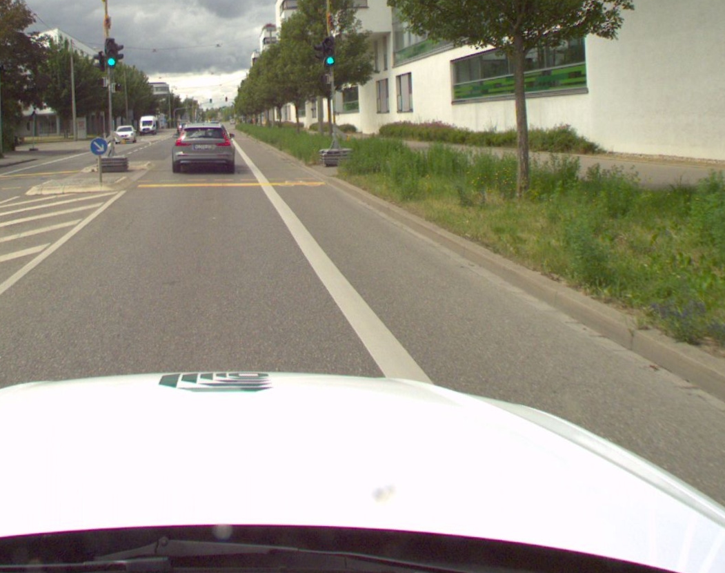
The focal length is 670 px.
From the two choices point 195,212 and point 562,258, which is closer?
point 562,258

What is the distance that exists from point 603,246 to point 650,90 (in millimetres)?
13995

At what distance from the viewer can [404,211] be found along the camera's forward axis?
10.4 metres

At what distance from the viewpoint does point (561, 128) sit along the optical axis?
22115 millimetres

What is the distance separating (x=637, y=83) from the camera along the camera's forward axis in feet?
64.9

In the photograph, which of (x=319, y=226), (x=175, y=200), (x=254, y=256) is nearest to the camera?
(x=254, y=256)

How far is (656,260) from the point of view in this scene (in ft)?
22.3

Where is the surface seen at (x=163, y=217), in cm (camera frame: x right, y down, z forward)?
(-319, -100, 1043)

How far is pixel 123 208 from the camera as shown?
11353mm

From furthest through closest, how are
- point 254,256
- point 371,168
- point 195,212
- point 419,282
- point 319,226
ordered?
1. point 371,168
2. point 195,212
3. point 319,226
4. point 254,256
5. point 419,282

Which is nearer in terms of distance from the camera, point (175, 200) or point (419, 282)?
point (419, 282)

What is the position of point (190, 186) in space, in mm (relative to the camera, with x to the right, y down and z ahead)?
(-3978, -2144, 15064)

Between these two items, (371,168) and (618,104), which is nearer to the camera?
(371,168)

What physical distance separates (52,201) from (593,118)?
54.5 feet

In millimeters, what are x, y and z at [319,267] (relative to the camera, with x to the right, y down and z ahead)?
(-497, -186, 7183)

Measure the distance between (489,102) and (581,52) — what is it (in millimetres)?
5187

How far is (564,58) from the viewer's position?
25.3 metres

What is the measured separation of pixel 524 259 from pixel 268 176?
1181 centimetres

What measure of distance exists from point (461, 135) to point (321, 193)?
624 inches

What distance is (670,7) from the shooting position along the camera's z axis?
17950 millimetres

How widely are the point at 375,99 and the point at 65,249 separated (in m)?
43.2

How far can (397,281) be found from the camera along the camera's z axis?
673 centimetres

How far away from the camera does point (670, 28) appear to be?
59.4 feet
